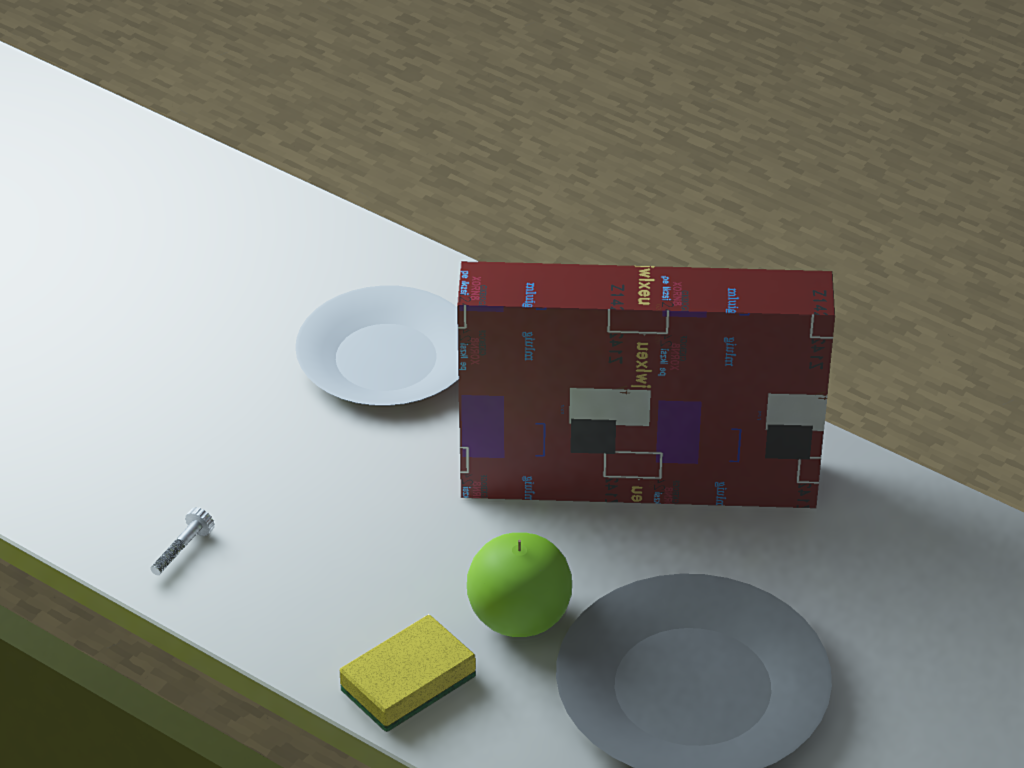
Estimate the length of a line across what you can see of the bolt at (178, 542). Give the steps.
True size ≈ 6.7 cm
Edges: (151, 570), (208, 513)
Size in the image = √((208 - 151)² + (570 - 513)²) = 81 px
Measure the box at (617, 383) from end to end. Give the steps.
True size ≈ 28.9 cm
Edges: (458, 379), (827, 389)
Size in the image = √((827 - 458)² + (389 - 379)²) = 369 px
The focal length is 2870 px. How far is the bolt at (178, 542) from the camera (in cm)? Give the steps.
Depth = focal length · true size / size in the image = 2870 · 6.7 / 81 = 237.4 cm
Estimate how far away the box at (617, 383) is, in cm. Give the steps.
Depth = focal length · true size / size in the image = 2870 · 28.9 / 369 = 224.8 cm
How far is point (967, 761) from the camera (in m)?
2.133
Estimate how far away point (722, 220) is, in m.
3.850
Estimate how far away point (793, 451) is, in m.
2.287
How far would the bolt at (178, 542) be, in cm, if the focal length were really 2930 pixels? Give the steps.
Depth = focal length · true size / size in the image = 2930 · 6.7 / 81 = 242.4 cm
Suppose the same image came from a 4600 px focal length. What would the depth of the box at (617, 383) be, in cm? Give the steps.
Depth = focal length · true size / size in the image = 4600 · 28.9 / 369 = 360.3 cm
